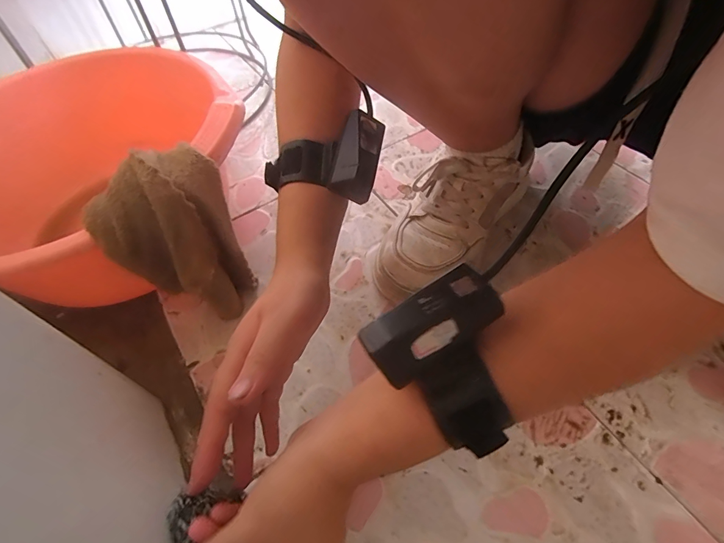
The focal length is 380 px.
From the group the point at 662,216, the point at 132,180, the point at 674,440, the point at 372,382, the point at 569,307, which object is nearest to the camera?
the point at 662,216

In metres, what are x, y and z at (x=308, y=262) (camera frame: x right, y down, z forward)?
(-0.038, -0.007, 0.275)

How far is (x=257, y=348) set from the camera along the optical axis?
23.3cm

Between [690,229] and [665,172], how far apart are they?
0.027 metres

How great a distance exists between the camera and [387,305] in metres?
0.417

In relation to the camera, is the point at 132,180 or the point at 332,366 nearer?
the point at 132,180

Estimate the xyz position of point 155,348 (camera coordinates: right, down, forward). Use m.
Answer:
(-0.221, 0.081, 0.410)

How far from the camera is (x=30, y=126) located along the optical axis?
18.16 inches

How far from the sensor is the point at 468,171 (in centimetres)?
38.5

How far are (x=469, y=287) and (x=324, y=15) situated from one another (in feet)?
0.483

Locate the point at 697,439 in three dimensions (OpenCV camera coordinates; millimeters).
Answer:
(285, 142, 330)

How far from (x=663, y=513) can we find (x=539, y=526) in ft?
0.315

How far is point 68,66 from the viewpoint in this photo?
46.5cm

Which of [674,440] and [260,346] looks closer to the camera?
[260,346]

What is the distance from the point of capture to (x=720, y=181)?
0.486 feet

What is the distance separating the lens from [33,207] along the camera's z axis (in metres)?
0.491

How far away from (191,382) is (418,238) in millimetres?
270

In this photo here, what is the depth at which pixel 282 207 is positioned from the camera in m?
0.309

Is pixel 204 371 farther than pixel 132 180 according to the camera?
Yes

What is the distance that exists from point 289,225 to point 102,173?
417mm

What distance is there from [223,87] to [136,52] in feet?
0.510

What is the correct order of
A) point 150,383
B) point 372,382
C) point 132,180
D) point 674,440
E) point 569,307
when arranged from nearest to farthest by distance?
point 569,307, point 372,382, point 132,180, point 674,440, point 150,383

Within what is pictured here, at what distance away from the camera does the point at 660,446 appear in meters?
0.327
